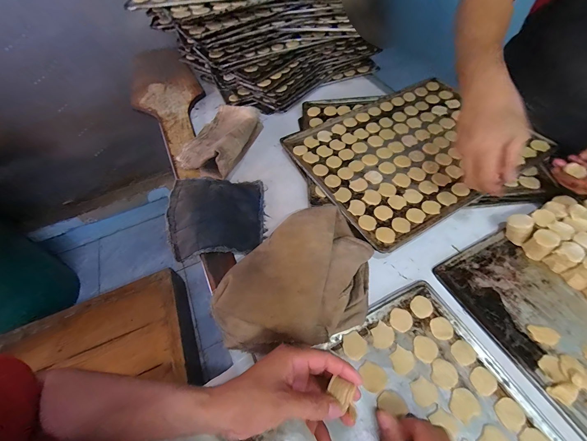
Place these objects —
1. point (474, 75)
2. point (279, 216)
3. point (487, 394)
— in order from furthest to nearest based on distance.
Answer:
point (279, 216)
point (474, 75)
point (487, 394)

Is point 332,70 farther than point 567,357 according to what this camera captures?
Yes

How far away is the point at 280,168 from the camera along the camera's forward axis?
586 millimetres

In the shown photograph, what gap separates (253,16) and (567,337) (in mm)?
746

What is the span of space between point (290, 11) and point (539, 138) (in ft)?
1.848

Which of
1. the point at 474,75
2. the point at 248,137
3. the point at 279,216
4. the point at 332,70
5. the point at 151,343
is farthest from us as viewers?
the point at 151,343

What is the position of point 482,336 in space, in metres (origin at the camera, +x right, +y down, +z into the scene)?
(0.261, 0.159, 0.366)

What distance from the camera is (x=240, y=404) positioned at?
0.256 metres

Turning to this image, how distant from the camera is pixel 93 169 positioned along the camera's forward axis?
1144mm

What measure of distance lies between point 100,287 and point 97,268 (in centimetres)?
12.6

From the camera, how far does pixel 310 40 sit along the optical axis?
64.0 cm

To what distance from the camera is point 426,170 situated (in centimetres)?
51.9

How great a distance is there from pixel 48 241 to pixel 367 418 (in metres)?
1.585

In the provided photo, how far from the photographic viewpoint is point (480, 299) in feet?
1.304

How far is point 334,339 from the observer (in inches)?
14.49

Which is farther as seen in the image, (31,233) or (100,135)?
(31,233)

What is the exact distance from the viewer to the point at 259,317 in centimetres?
37.6

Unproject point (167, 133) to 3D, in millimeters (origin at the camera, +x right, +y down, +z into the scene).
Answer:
(-305, -209, 640)

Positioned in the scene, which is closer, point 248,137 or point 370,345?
point 370,345

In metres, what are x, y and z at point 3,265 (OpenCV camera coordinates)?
(-1.260, 0.196, 1.154)

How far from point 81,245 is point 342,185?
1502mm

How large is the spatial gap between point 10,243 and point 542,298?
1.814 m

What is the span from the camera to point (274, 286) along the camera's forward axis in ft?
1.318
